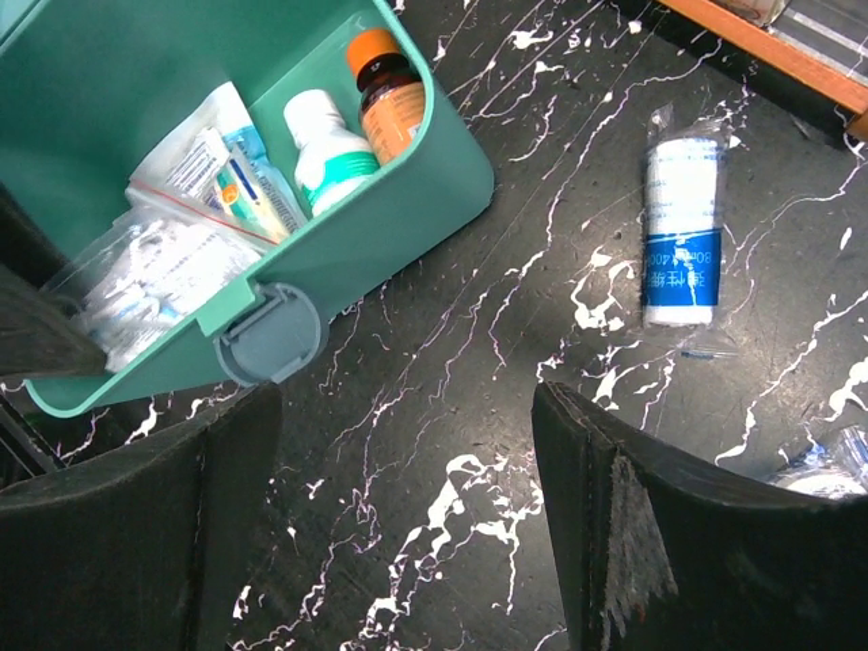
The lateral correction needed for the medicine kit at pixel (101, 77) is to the left.
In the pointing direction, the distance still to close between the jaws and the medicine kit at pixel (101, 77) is 18.9 centimetres.
